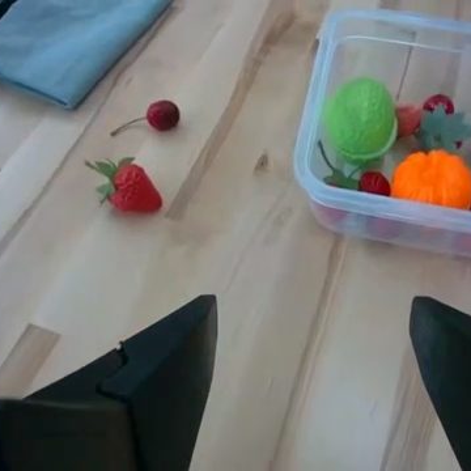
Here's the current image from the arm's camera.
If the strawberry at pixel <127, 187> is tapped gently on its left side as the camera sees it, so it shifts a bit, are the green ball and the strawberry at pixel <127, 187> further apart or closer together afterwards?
closer together
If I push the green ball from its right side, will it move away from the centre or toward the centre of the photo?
toward the centre
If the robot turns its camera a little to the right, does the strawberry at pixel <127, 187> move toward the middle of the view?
no
